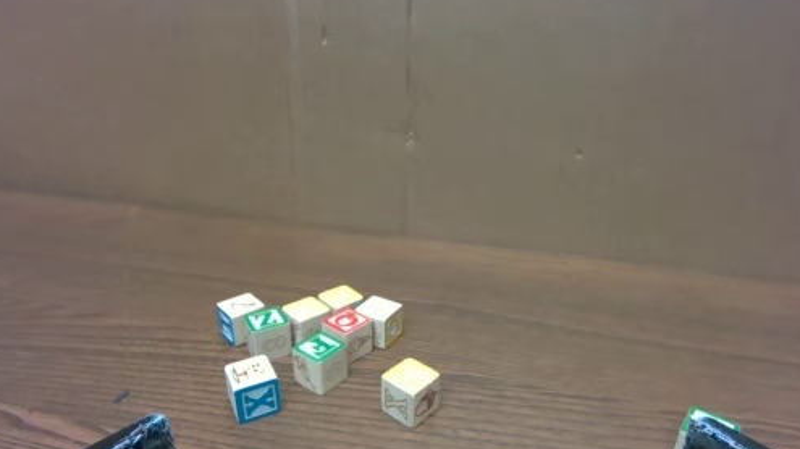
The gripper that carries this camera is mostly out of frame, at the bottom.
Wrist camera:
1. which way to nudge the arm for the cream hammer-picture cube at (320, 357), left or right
left
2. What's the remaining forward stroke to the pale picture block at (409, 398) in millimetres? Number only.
202
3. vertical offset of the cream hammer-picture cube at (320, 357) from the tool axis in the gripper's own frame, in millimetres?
153 down
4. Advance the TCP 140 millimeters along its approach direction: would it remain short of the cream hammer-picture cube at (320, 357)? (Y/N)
Y
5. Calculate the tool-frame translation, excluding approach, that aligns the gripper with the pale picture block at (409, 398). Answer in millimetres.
11 left; 159 down
